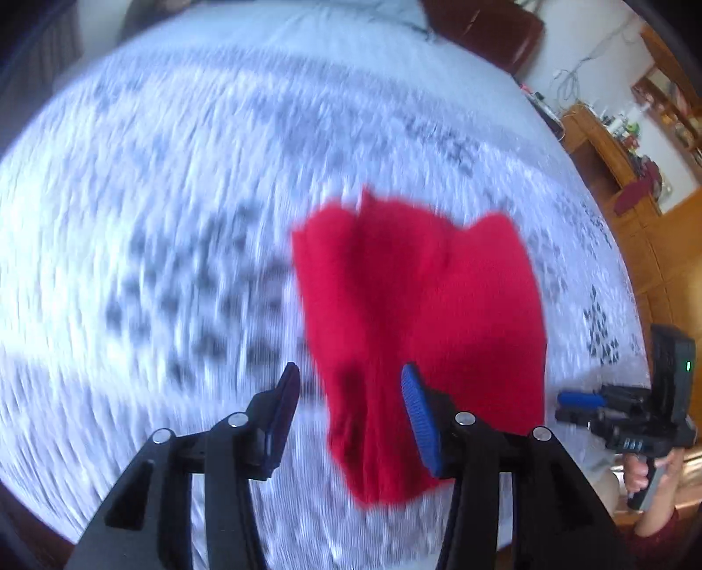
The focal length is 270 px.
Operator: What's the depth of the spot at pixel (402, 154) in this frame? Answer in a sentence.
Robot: The range from the camera to the spot at pixel (402, 154) is 359 mm.
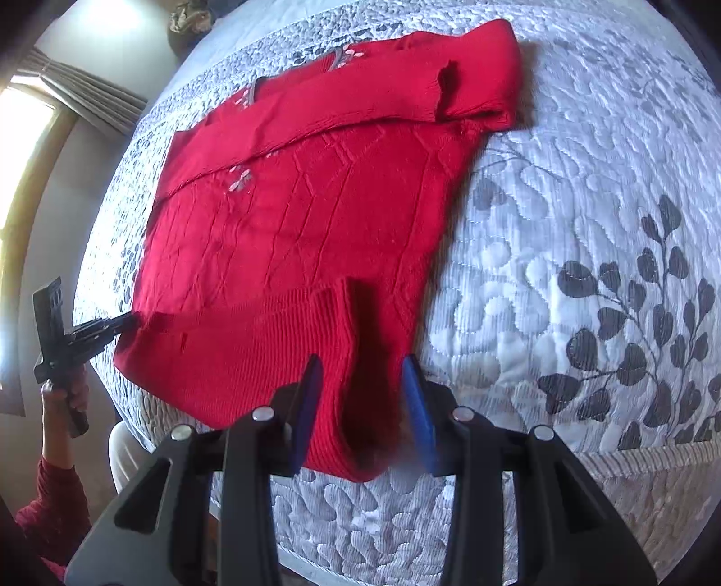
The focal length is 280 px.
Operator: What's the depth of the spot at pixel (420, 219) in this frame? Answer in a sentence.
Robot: The range from the camera to the spot at pixel (420, 219) is 168 mm.
